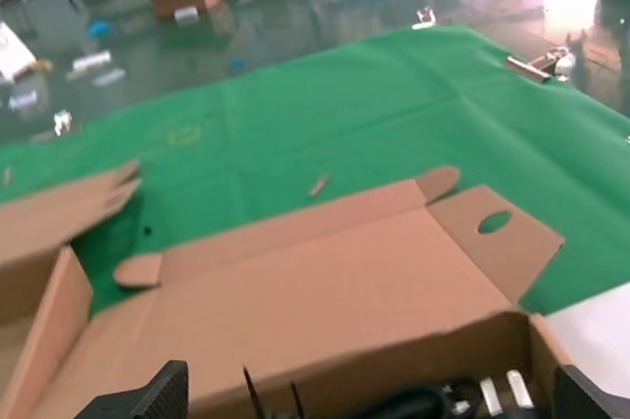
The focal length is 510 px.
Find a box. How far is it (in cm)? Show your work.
Location: (320, 296)
Edges: (28, 344), (537, 274)
Size in the image = sqrt((537 - 28)^2 + (344 - 274)^2) = 514 px
Physical size ≈ 31.0 cm
Depth = focal length * physical size / size in the image = 510 * 31.0 / 514 = 30.8 cm
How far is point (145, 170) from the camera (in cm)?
60.7
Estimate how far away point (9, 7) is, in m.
5.951
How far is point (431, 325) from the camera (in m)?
0.267
